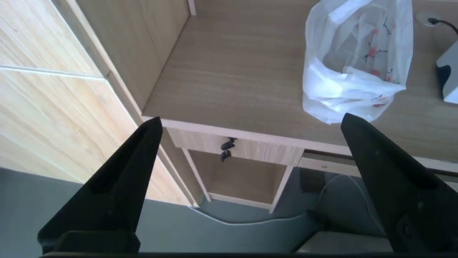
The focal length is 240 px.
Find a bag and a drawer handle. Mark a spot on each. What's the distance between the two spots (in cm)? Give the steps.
Bag: at (358, 58), depth: about 51.5 cm
Drawer handle: at (226, 147), depth: about 47.5 cm
Offset across the image: about 34.3 cm
Depth offset = 51.5 - 47.5 = 4.0 cm
Distance = sqrt(offset across the image^2 + depth offset^2) = sqrt(34.3^2 + 4.0^2) = 34.5 cm
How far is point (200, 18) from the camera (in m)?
0.621
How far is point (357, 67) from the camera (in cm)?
50.2
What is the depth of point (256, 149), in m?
0.512
